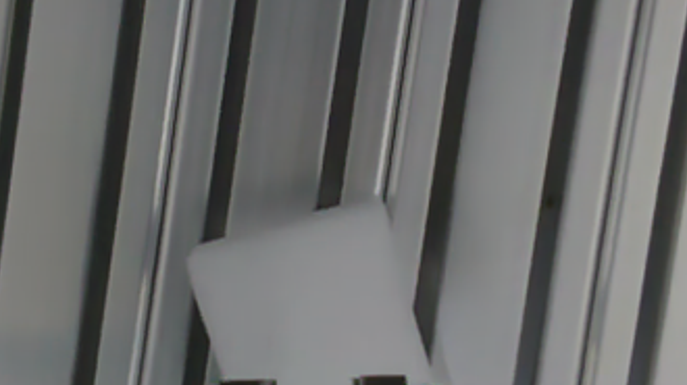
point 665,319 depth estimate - 34 centimeters
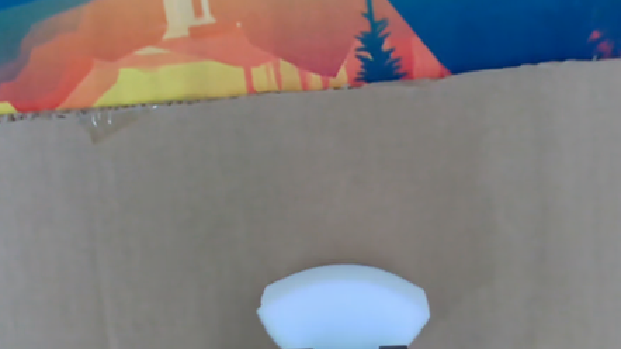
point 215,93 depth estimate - 29 centimeters
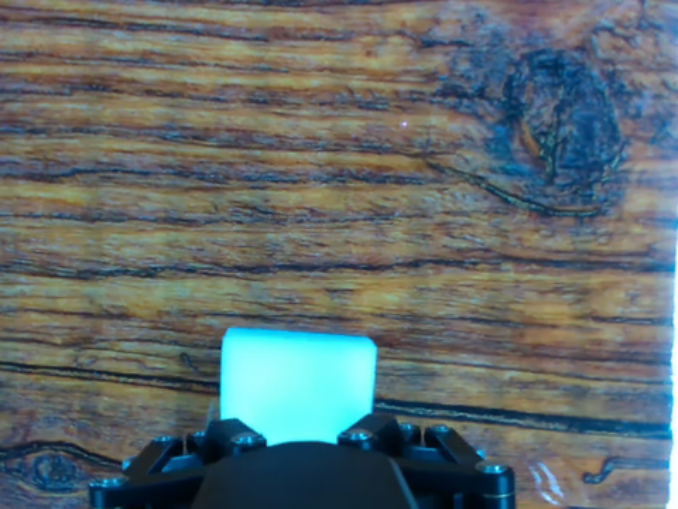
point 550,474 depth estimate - 32 centimeters
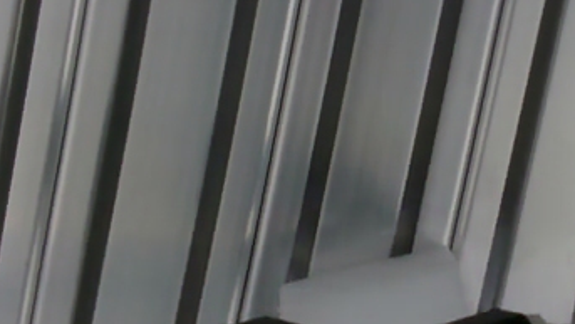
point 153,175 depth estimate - 31 centimeters
